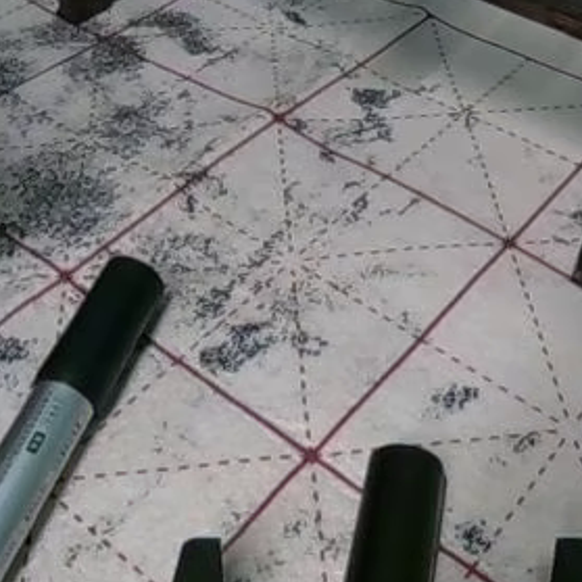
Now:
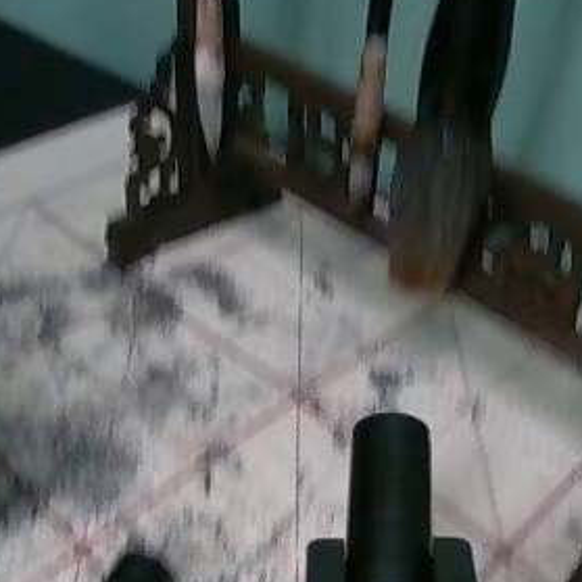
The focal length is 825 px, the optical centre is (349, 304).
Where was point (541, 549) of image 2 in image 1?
[547, 239]
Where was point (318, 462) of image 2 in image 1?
[305, 175]
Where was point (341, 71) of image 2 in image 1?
out of view
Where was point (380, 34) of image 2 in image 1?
out of view
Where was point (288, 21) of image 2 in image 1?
out of view
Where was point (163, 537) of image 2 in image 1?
[149, 258]
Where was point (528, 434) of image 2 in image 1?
[527, 135]
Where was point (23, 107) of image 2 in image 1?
out of view
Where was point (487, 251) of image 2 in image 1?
out of view
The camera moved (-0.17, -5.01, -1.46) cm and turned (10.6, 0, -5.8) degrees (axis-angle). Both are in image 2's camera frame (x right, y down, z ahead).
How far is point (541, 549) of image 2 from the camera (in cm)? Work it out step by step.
In image 1: (547, 239)
Lens distortion: small
Without the rotation = (547, 239) rotated by (-10.6, 0, 5.8) degrees = (546, 412)
Parallax in y = 412 - 549 = -137 px
Pixels from centre = 412 - 304 = 108 px
Depth = (focal length · move down - pixels from centre · move ahead) / parallax = (825 · (-5.01) - 108 · (-1.46)) / (-137) = (-4133.25 - (-157.68)) / (-137) = -3975.57 / (-137) = 29.0 cm
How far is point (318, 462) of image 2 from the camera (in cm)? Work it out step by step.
In image 1: (305, 175)
Lens distortion: small
Without the rotation = (305, 175) rotated by (-10.6, 0, 5.8) degrees = (311, 325)
Parallax in y = 325 - 462 = -137 px
Pixels from centre = 325 - 304 = 21 px
Depth = (focal length · move down - pixels from centre · move ahead) / parallax = (825 · (-5.01) - 21 · (-1.46)) / (-137) = (-4133.25 - (-30.66)) / (-137) = -4102.59 / (-137) = 29.9 cm
